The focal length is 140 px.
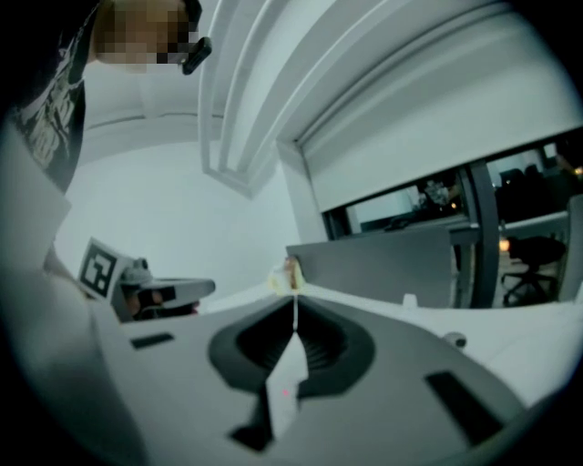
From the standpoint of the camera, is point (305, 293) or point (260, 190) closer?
point (305, 293)

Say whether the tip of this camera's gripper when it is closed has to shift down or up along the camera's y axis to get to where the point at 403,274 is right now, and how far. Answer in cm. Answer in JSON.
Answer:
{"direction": "down", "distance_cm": 7.8}

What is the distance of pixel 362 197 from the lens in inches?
27.37

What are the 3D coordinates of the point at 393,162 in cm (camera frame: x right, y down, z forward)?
(45.3, -30.8, 50.9)

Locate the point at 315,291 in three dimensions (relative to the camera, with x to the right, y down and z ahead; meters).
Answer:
(0.107, 0.317, 0.661)

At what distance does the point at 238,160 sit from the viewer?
140.1 cm

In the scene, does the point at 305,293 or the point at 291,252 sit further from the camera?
the point at 291,252

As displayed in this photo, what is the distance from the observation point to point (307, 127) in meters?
0.856

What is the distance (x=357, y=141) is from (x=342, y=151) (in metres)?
0.114

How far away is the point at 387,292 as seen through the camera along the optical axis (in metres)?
0.377

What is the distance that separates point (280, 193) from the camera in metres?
1.011

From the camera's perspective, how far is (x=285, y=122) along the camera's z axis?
77.8 cm

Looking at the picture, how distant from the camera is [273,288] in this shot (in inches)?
33.52

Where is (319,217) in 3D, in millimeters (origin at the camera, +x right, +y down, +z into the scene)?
(182, -87, 1001)

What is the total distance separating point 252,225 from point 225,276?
627 millimetres

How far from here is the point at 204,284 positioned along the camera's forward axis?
16.7cm

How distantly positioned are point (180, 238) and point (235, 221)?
58.4 cm

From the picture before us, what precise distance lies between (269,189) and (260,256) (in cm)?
74.2

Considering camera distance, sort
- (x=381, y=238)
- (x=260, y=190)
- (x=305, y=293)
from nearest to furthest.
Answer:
(x=381, y=238) → (x=305, y=293) → (x=260, y=190)

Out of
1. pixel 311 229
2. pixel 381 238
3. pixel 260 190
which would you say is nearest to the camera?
pixel 381 238

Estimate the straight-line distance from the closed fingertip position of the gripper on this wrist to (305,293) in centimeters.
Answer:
64.0

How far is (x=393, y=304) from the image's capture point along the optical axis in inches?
14.64

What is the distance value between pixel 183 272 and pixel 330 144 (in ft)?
5.274

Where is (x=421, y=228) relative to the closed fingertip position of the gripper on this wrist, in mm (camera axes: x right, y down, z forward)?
(327, -55, 168)

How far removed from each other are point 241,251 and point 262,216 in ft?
1.449

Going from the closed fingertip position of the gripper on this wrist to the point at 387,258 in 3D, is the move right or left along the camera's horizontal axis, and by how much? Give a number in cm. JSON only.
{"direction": "right", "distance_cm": 28.8}

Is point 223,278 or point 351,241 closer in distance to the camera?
point 351,241
